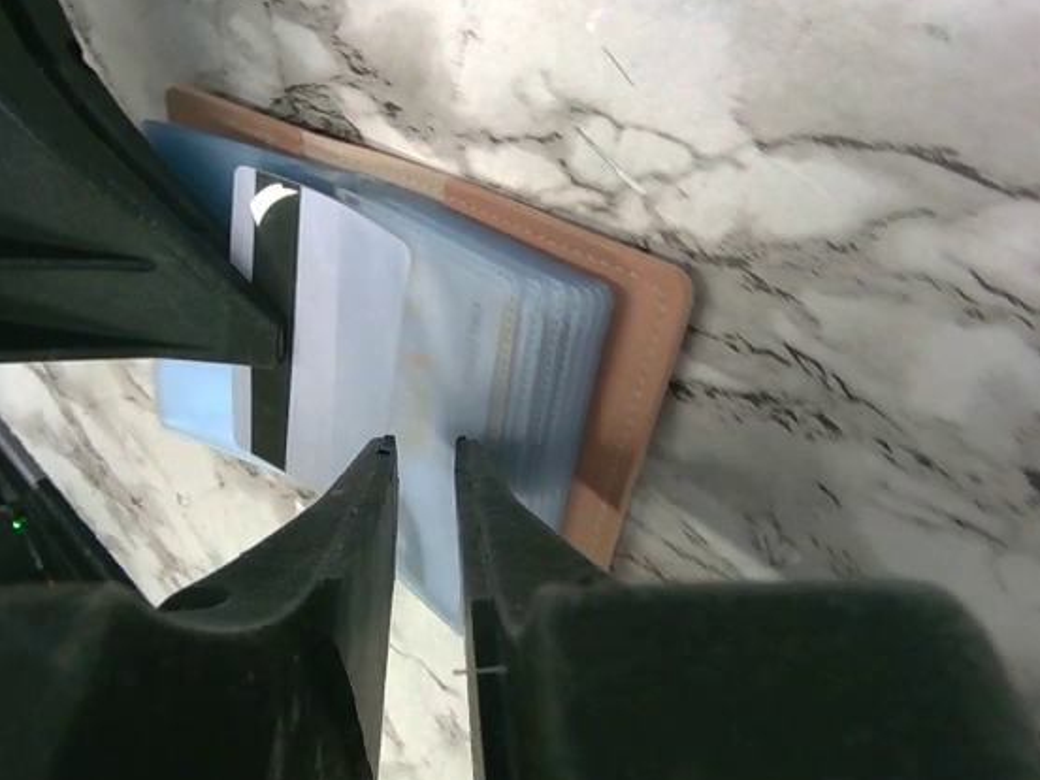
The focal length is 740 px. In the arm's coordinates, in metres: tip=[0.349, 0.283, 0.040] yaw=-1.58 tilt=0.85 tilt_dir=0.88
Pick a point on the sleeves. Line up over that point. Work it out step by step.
Sleeves: at (498, 345)
Going straight down, the gripper lands at: (452, 442)
Gap right in the image ≈ 0.013 m
Gap up in the image ≈ 0.024 m
Image right, in the arm's axes = (cos(yaw), sin(yaw)) = (cos(-1.58), sin(-1.58)) = (-0.009, -1.000)
Image up, in the arm's axes = (-sin(yaw), cos(yaw)) = (1.000, -0.009)
Move = gap right * image right + gap up * image up = 0.013 * (-0.009, -1.000) + 0.024 * (1.000, -0.009) = (0.024, -0.013) m
New position = tip + move = (0.349, 0.283) + (0.024, -0.013) = (0.373, 0.270) m
Length of the move = sqrt(0.024^2 + (-0.013)^2) = 0.027 m
Lined up before the move (within 0.02 m)? 0.027 >= 0.02, so no
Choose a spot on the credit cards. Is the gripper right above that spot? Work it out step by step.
Credit cards: at (341, 325)
Going straight down, the gripper lands at: (452, 442)
Gap right in the image ≈ -0.035 m
Gap up in the image ≈ 0.018 m
Image right, in the arm's axes = (cos(yaw), sin(yaw)) = (cos(-1.58), sin(-1.58)) = (-0.009, -1.000)
Image up, in the arm's axes = (-sin(yaw), cos(yaw)) = (1.000, -0.009)
Move = gap right * image right + gap up * image up = -0.035 * (-0.009, -1.000) + 0.018 * (1.000, -0.009) = (0.018, 0.035) m
New position = tip + move = (0.349, 0.283) + (0.018, 0.035) = (0.367, 0.318) m
Length of the move = sqrt(0.018^2 + 0.035^2) = 0.039 m
Lined up (within 0.02 m)? 0.039 >= 0.02, so no
